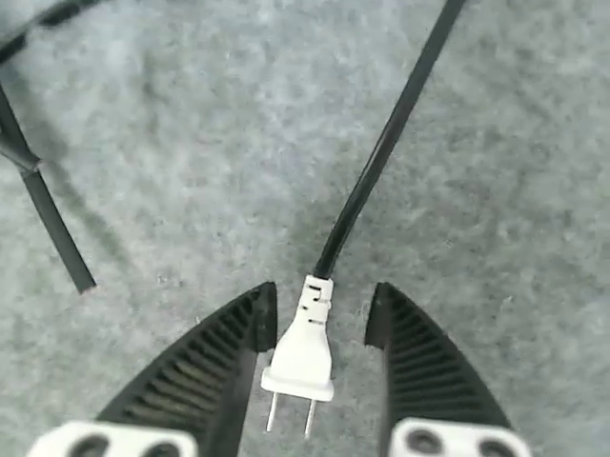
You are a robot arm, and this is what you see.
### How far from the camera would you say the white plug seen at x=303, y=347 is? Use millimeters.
Approx. 139 mm

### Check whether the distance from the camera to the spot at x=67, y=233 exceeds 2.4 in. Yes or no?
Yes

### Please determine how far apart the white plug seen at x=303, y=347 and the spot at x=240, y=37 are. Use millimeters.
Approx. 101 mm

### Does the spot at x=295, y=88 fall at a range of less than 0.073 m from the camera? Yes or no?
No

